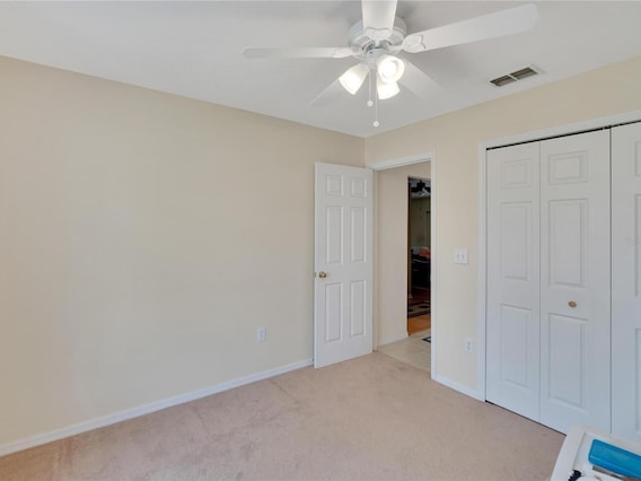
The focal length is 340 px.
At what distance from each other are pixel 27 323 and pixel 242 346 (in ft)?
4.98

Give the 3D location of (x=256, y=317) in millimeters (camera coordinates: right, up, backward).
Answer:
(-584, -701, -3027)

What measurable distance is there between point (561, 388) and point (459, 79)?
7.31ft

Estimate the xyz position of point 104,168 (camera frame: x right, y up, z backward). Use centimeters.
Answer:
(-151, 50, -227)

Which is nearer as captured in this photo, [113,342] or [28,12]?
[28,12]

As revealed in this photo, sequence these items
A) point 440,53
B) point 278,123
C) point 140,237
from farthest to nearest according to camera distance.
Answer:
point 278,123
point 140,237
point 440,53

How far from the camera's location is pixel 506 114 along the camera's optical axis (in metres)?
2.64

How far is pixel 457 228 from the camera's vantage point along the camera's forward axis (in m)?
2.97

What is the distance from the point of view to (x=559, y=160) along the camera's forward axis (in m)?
2.38

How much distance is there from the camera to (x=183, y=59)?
204 cm

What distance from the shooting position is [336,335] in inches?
137

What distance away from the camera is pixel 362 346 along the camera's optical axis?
369cm

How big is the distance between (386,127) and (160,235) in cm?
237

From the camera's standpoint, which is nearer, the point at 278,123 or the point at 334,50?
the point at 334,50

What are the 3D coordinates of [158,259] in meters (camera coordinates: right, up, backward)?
(-1.23, -0.14, -2.49)

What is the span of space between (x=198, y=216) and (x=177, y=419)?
1519 millimetres

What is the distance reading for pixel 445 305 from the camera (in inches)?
120

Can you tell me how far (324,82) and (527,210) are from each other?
5.70 feet

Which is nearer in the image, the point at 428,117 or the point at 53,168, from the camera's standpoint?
the point at 53,168

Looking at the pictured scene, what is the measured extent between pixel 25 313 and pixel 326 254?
2.37m

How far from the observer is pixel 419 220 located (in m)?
8.58

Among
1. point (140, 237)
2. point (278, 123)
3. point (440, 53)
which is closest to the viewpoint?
point (440, 53)

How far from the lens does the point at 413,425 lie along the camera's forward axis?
2.39 metres
